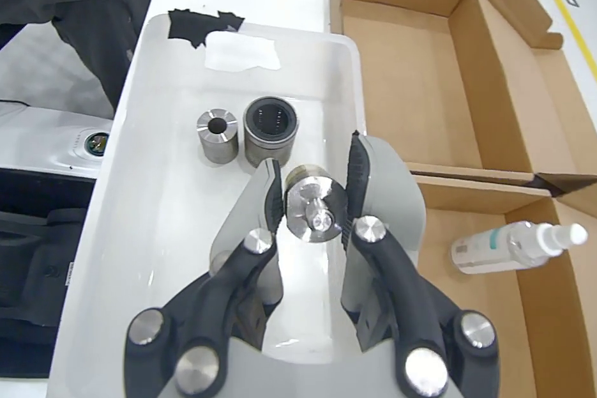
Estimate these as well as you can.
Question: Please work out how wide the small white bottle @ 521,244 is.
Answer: About 40 mm.

